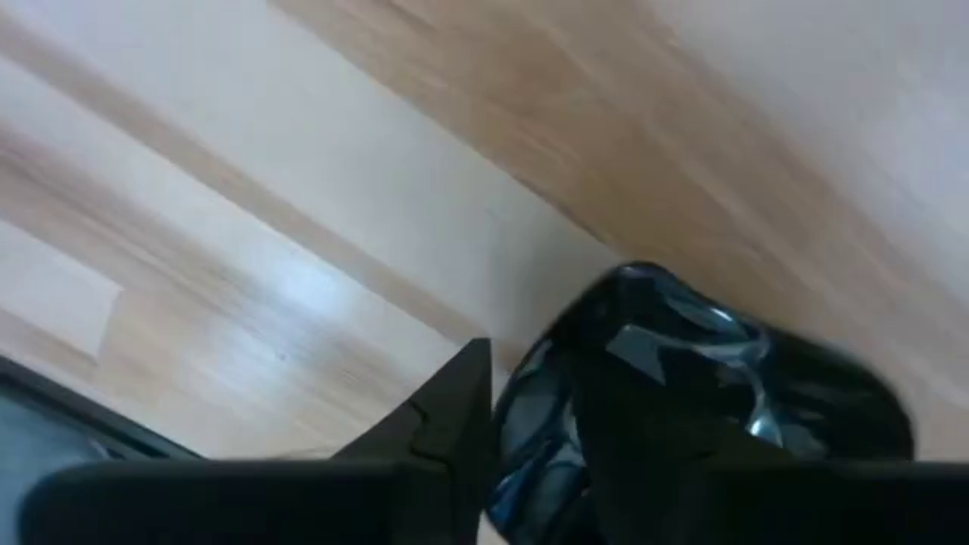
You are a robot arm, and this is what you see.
The left-right offset of the glossy plate at 689,385 with respect to the end effector is 3.2 cm right.
The distance between the lens and the glossy plate at 689,385 is 10.3 cm.
